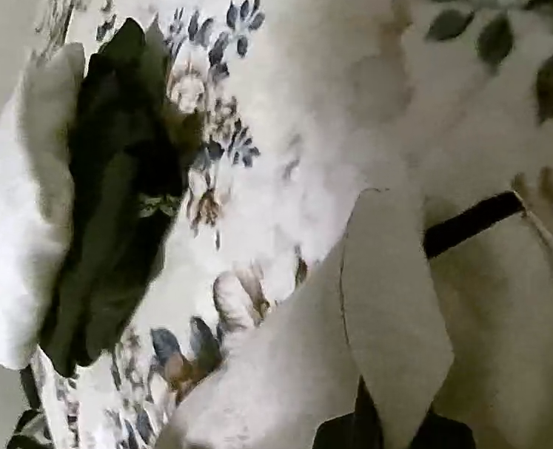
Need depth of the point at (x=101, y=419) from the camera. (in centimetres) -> 60.7 cm
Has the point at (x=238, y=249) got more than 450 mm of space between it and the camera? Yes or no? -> no
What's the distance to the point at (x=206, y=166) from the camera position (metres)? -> 0.375 m
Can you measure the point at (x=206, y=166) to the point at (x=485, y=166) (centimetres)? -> 24.1 cm
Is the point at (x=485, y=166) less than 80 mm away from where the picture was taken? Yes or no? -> no
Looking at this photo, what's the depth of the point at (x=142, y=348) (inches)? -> 18.4 in
